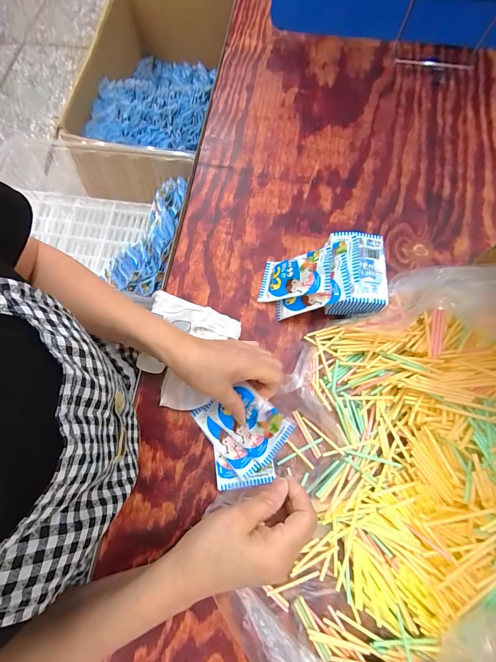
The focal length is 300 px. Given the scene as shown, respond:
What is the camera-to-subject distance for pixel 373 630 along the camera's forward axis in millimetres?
298

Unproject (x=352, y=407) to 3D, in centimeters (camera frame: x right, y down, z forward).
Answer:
(13.0, 9.8, 37.9)

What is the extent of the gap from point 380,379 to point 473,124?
0.504m

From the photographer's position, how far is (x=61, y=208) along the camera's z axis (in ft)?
2.425

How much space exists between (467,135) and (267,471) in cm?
63.9

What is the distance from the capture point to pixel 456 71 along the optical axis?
607 mm

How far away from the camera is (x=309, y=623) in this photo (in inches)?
11.70

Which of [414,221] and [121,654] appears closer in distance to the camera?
[121,654]

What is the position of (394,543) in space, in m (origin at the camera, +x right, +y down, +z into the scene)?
(0.154, 0.228, 0.312)

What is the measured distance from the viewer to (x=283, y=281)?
16.43 inches

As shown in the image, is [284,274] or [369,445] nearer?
[369,445]

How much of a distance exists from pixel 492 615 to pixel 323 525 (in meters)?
0.154

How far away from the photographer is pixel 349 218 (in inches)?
19.11

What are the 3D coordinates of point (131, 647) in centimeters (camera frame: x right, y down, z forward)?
(-12.6, 33.9, 29.1)

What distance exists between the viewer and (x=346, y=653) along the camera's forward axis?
0.954 ft

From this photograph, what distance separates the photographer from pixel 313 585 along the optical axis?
0.310 metres

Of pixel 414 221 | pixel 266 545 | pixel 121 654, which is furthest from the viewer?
pixel 414 221

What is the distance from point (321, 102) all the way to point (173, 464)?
0.655m

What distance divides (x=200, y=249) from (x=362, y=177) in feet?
0.959

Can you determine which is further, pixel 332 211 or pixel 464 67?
pixel 464 67

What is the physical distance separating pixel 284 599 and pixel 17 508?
299 mm

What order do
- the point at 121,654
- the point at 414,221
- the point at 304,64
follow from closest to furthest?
the point at 121,654
the point at 414,221
the point at 304,64

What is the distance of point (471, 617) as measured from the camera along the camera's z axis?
275 millimetres
